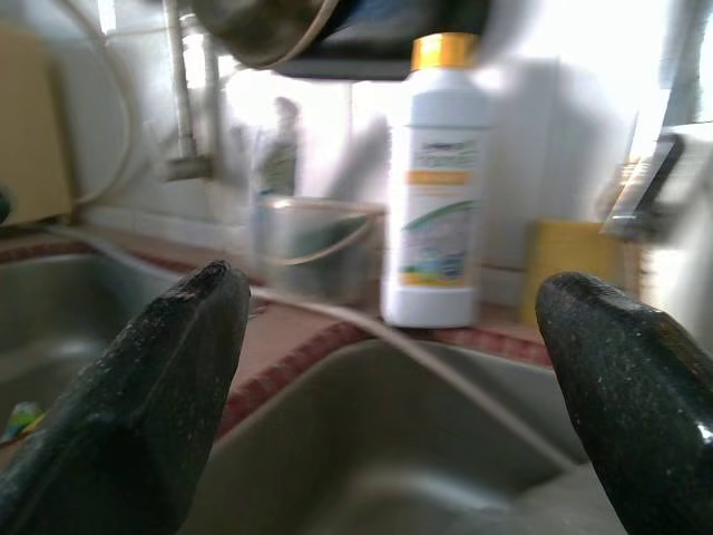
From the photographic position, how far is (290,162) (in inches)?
17.57

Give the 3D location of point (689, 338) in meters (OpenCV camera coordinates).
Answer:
(0.051, 0.012, 0.068)

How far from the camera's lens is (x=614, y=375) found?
72 millimetres

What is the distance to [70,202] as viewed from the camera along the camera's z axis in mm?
710

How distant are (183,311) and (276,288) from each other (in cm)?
34.7

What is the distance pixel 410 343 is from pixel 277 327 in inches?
4.38

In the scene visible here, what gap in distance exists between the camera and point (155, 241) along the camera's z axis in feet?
2.086

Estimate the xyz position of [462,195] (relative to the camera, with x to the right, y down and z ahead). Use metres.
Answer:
(0.081, -0.049, 0.337)

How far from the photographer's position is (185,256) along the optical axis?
571 mm

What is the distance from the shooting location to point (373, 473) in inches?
15.78

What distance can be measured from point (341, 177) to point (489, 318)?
214 millimetres

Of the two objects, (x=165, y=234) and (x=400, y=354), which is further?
(x=165, y=234)

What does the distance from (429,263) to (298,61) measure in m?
0.244

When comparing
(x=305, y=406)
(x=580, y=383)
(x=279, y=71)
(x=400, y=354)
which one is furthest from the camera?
(x=279, y=71)

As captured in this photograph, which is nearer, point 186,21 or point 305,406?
point 305,406

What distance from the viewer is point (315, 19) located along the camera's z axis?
1.270ft

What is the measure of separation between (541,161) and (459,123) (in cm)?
10.4

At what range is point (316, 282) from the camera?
38.9 cm

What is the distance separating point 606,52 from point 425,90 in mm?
152

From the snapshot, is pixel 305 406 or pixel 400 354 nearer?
pixel 305 406

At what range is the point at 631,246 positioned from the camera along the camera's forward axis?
0.995 ft

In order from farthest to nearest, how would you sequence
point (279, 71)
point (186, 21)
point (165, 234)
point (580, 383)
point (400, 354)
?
point (165, 234) → point (186, 21) → point (279, 71) → point (400, 354) → point (580, 383)

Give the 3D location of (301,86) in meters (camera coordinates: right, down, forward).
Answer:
(-0.058, -0.188, 0.483)
